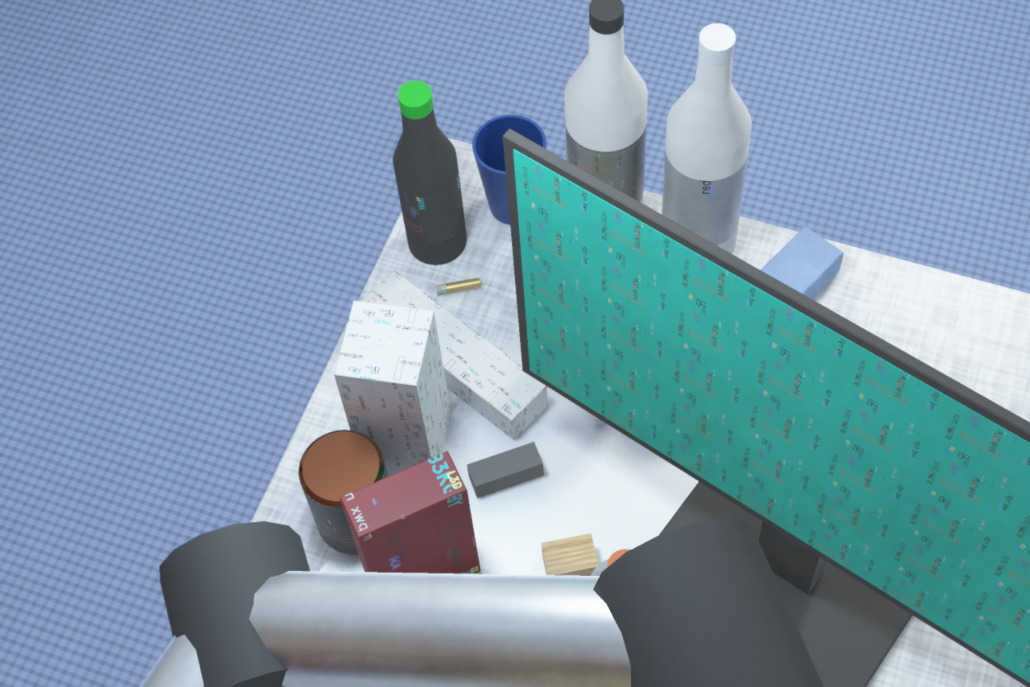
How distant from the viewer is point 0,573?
7.475 ft

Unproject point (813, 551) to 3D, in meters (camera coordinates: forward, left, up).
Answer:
(1.286, -0.242, -0.168)

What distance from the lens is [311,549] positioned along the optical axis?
4.718 ft

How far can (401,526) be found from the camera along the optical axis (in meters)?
1.273

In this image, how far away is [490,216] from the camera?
1614 millimetres

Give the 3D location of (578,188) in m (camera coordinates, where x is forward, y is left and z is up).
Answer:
(1.088, -0.043, 0.106)

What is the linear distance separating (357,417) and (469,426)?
150 millimetres

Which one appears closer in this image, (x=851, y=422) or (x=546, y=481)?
(x=851, y=422)

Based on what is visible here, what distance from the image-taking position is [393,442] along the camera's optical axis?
4.624 ft

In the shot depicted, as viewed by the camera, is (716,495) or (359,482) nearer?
(359,482)

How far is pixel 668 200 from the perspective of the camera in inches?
59.18

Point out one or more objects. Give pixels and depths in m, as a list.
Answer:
- box (394,382): 1.309 m
- bottle (428,181): 1.467 m

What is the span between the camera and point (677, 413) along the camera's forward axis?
1.254 metres

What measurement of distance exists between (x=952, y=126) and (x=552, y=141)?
2.153 ft

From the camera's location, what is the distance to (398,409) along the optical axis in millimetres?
1350

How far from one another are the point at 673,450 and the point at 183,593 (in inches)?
17.90

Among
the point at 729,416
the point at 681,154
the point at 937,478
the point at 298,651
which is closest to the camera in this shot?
the point at 298,651

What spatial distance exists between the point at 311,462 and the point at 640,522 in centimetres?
30.5
